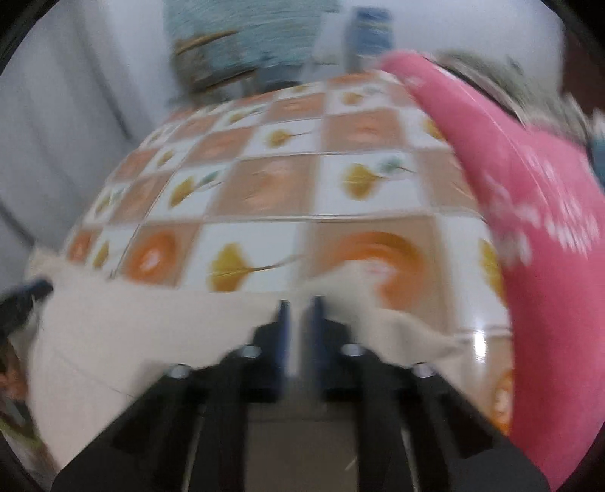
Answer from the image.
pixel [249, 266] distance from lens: 17.0 cm.
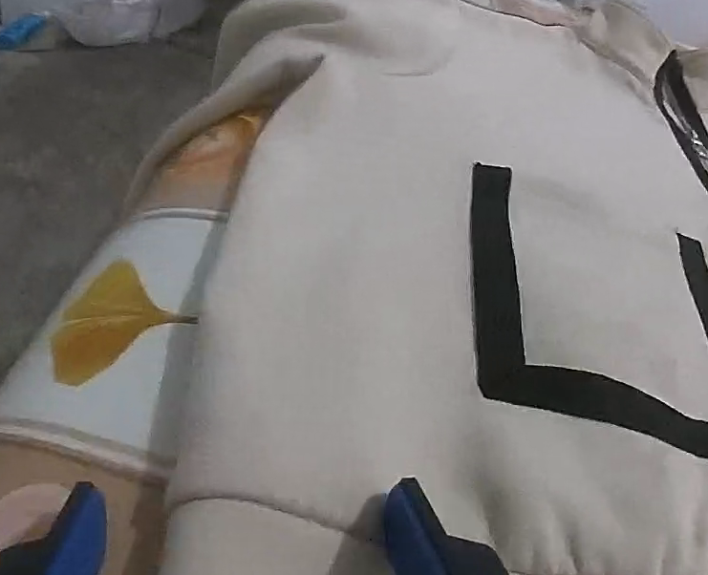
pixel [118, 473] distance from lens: 12.7 cm.
